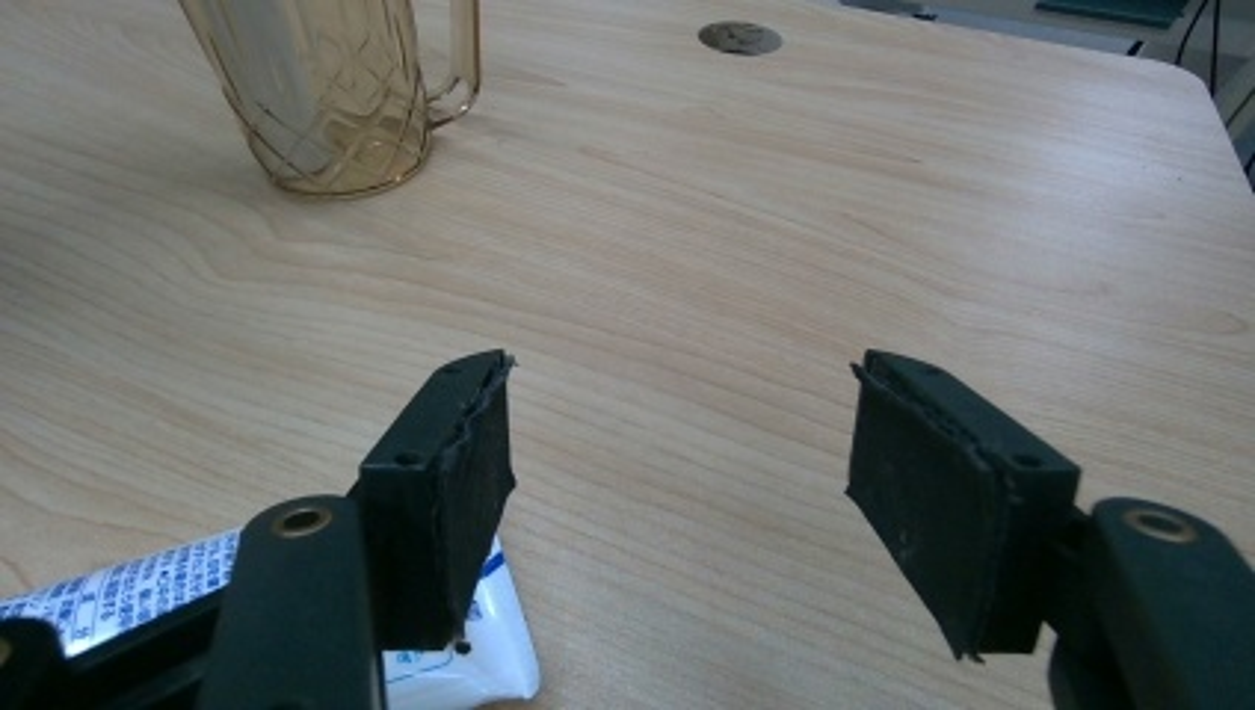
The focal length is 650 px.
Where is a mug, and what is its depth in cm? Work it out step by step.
Pixel: (332, 102)
Opposite edges: (229, 99), (472, 99)
Span in the image = 472 - 229 = 243 px
Actual span ≈ 9.6 cm
Depth = focal length × actual span / span in the image = 650 × 9.6 / 243 = 25.7 cm
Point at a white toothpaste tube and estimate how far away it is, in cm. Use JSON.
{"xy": [102, 602], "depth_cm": 9.9}
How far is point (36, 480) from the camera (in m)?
0.167
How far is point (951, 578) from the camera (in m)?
0.078
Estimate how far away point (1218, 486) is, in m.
0.176
